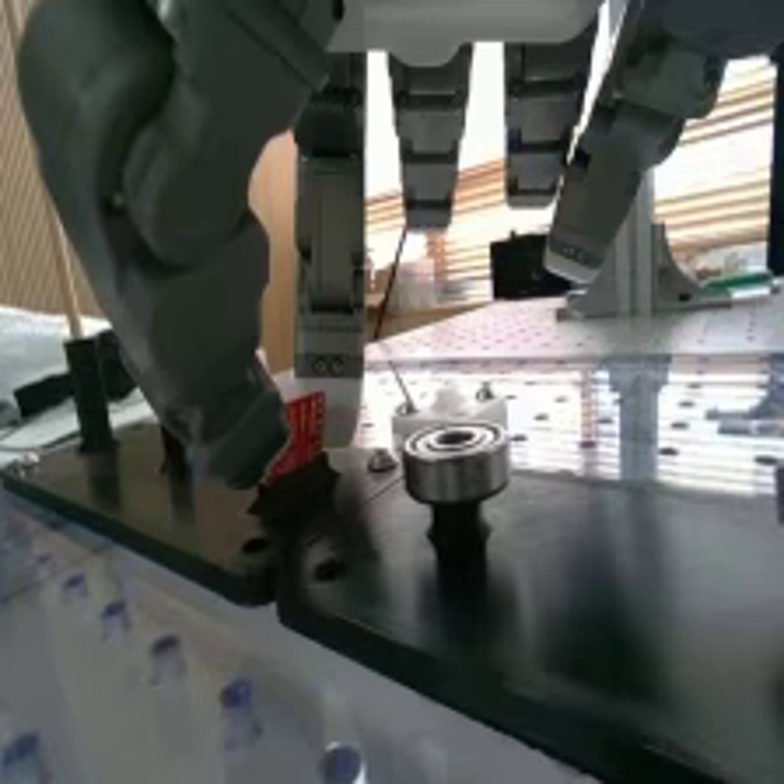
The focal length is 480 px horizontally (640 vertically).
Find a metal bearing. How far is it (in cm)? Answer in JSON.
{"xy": [446, 463], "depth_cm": 9.9}
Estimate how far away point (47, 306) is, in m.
2.136
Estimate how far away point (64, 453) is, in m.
0.235
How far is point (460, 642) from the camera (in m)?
0.078
